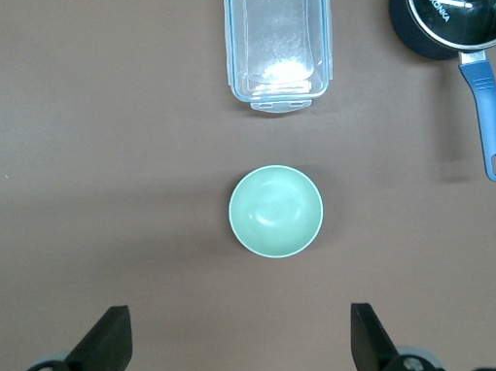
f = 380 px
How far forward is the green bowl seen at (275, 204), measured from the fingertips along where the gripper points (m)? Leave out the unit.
0.414

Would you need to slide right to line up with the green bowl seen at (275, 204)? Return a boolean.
true

